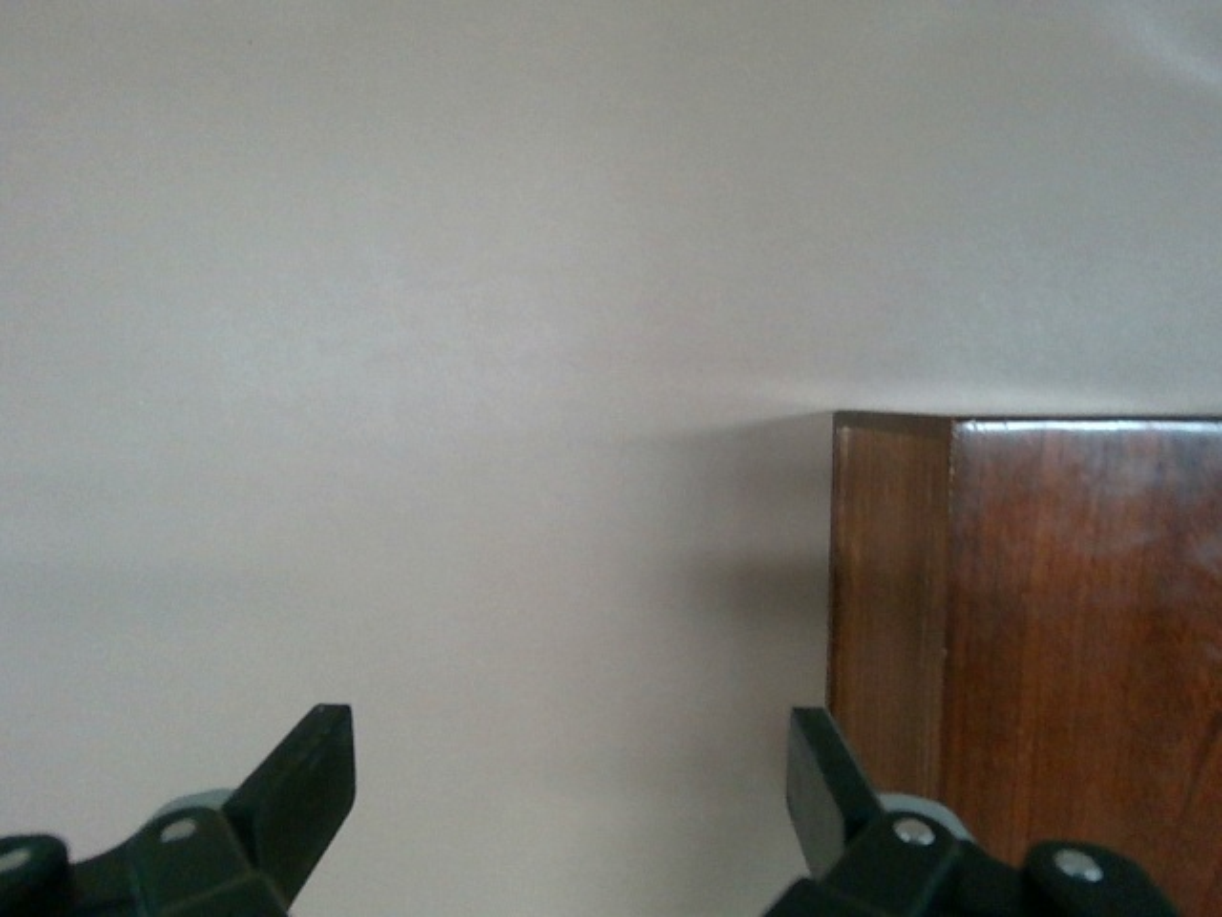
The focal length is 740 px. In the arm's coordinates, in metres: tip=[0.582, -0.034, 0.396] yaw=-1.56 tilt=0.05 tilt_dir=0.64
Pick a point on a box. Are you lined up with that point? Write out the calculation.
Box: pixel (1068, 631)
Where the gripper would land: (620, 522)
Error right in the image ≈ 0.221 m
Error up in the image ≈ -0.031 m
Image right, in the arm's axes = (cos(yaw), sin(yaw)) = (cos(-1.56), sin(-1.56)) = (0.011, -1.000)
Image up, in the arm's axes = (-sin(yaw), cos(yaw)) = (1.000, 0.011)
Move = error right · image right + error up · image up = 0.221 · (0.011, -1.000) + (-0.031) · (1.000, 0.011) = (-0.029, -0.221) m
Target = tip + move = (0.582, -0.034) + (-0.029, -0.221) = (0.553, -0.255) m
Length of the move = √((-0.029)² + (-0.221)²) = 0.223 m
Lined up (within 0.02 m)? 0.223 ≥ 0.02, so no
